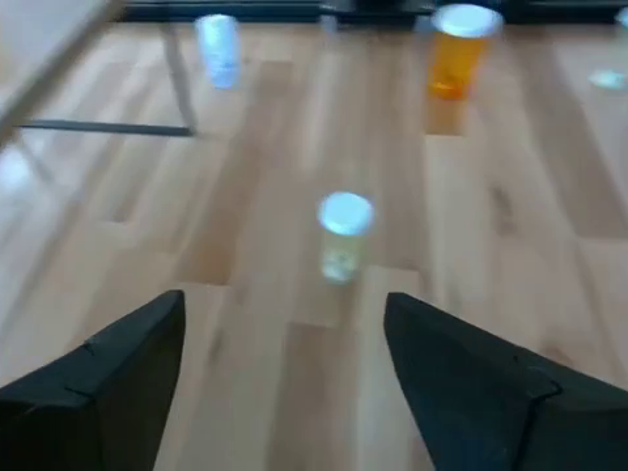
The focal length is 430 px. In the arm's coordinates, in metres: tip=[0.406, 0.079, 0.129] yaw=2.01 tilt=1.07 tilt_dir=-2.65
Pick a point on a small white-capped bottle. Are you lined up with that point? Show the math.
Small white-capped bottle: pixel (344, 236)
Going straight down, the gripper lands at: (303, 458)
Gap right in the picture ≈ 0.031 m
Gap up in the picture ≈ 0.101 m
Picture right, in the arm's axes = (cos(yaw), sin(yaw)) = (cos(2.01), sin(2.01)) = (-0.425, 0.905)
Picture up, in the arm's axes = (-sin(yaw), cos(yaw)) = (-0.905, -0.425)
Move = gap right × picture right + gap up × picture up = 0.031 × (-0.425, 0.905) + 0.101 × (-0.905, -0.425) = (-0.105, -0.015) m
New position = tip + move = (0.406, 0.079) + (-0.105, -0.015) = (0.301, 0.064) m
Distance to move = √((-0.105)² + (-0.015)²) = 0.106 m
Lined up (within 0.02 m)? 0.106 ≥ 0.02, so no
